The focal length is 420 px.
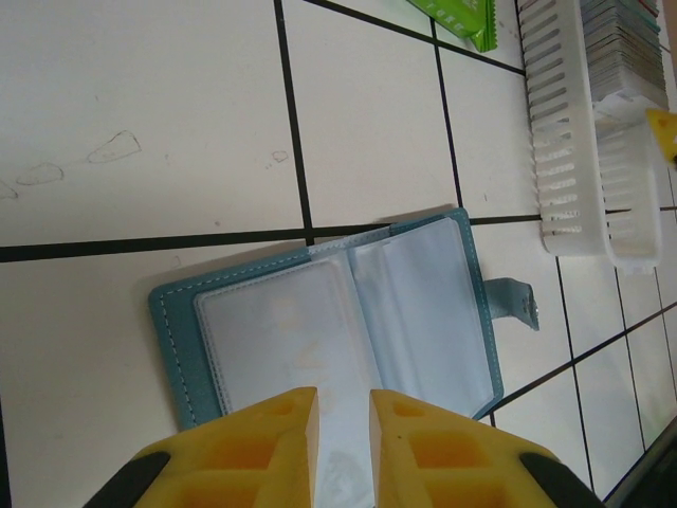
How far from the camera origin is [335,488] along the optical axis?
14.8 cm

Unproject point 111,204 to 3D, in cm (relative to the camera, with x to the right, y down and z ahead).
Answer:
(-6.6, -1.5, 12.2)

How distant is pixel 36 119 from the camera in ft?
0.369

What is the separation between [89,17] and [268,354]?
0.387ft

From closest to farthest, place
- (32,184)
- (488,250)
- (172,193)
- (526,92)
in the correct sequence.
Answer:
(32,184)
(172,193)
(488,250)
(526,92)

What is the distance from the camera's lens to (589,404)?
289 millimetres

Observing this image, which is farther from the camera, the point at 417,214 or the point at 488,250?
the point at 488,250

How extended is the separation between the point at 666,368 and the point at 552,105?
11.77 inches

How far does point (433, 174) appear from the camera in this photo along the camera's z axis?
212mm

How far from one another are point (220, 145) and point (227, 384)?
81 mm

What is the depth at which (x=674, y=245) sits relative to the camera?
17.75 inches

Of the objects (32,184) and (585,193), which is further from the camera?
(585,193)

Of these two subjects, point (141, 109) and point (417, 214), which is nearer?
point (141, 109)

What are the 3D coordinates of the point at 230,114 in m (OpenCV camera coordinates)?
(-0.038, -0.050, 0.148)

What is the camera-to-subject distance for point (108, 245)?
0.393ft

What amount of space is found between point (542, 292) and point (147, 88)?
246 millimetres

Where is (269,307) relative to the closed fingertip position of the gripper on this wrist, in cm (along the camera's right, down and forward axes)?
(-2.5, -1.6, 5.3)

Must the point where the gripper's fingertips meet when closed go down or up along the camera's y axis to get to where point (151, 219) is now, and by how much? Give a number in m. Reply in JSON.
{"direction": "up", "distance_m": 0.045}

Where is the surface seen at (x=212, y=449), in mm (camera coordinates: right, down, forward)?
(-20, 31, 67)

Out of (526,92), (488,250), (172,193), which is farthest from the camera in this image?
(526,92)

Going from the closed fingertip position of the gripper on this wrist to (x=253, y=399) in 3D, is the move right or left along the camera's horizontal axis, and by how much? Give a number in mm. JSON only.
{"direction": "left", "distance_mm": 29}

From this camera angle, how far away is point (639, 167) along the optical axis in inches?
11.88

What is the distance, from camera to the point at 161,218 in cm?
13.0

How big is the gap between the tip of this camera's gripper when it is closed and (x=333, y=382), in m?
0.065

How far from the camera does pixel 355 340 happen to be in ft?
0.554

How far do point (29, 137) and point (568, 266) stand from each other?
1.010ft

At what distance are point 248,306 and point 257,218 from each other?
0.103 ft
